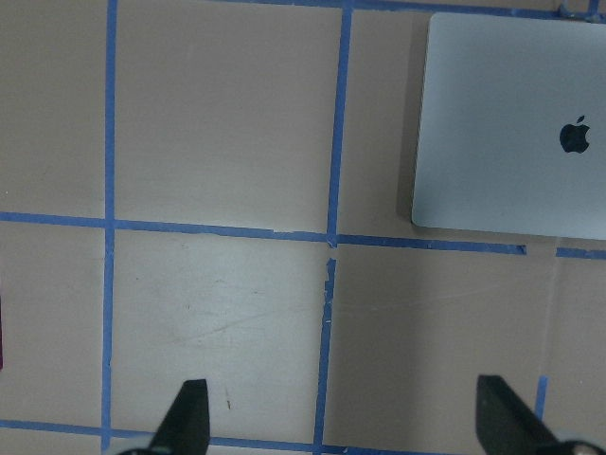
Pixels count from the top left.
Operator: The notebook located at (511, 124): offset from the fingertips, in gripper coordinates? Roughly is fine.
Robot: right 19 cm; up 13 cm; forward 30 cm
